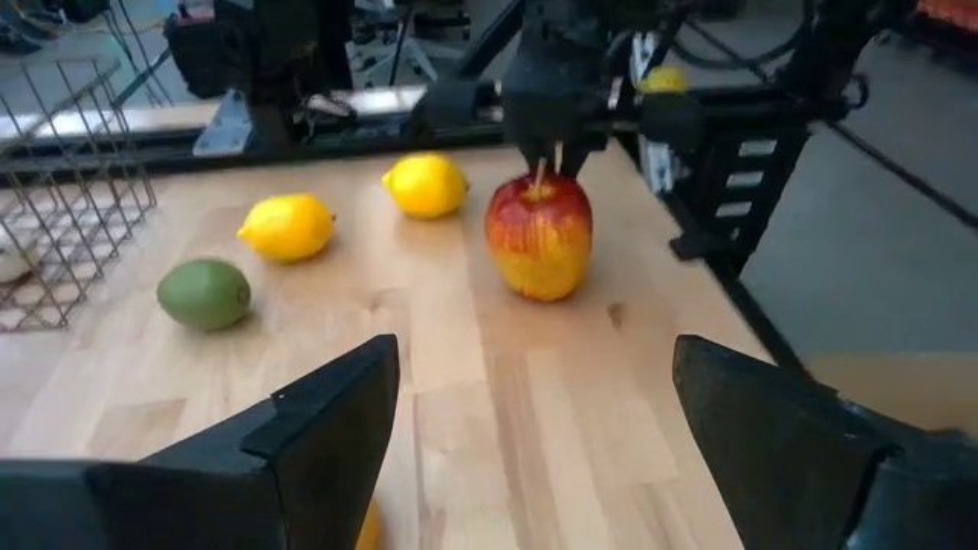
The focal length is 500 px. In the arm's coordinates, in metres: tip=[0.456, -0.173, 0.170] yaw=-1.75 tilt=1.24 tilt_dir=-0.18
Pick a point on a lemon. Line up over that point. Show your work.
Lemon: pixel (425, 185)
Where the gripper would land: below the image
Gap right in the image ≈ -0.068 m
Gap up in the image ≈ 0.298 m
Image right, in the arm's axes = (cos(yaw), sin(yaw)) = (cos(-1.75), sin(-1.75)) = (-0.178, -0.984)
Image up, in the arm's axes = (-sin(yaw), cos(yaw)) = (0.984, -0.178)
Move = gap right × image right + gap up × image up = -0.068 × (-0.178, -0.984) + 0.298 × (0.984, -0.178) = (0.305, 0.014) m
Target = tip + move = (0.456, -0.173) + (0.305, 0.014) = (0.761, -0.159) m
Length of the move = √(0.305² + 0.014²) = 0.305 m
Already lined up (within 0.02 m)? 0.305 ≥ 0.02, so no
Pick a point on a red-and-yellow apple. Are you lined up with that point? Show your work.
Red-and-yellow apple: pixel (538, 234)
Where the gripper would land: below the image
Gap right in the image ≈ 0.017 m
Gap up in the image ≈ 0.190 m
Image right, in the arm's axes = (cos(yaw), sin(yaw)) = (cos(-1.75), sin(-1.75)) = (-0.178, -0.984)
Image up, in the arm's axes = (-sin(yaw), cos(yaw)) = (0.984, -0.178)
Move = gap right × image right + gap up × image up = 0.017 × (-0.178, -0.984) + 0.190 × (0.984, -0.178) = (0.184, -0.051) m
Target = tip + move = (0.456, -0.173) + (0.184, -0.051) = (0.640, -0.224) m
Length of the move = √(0.184² + (-0.051)²) = 0.191 m
Lined up (within 0.02 m)? 0.191 ≥ 0.02, so no
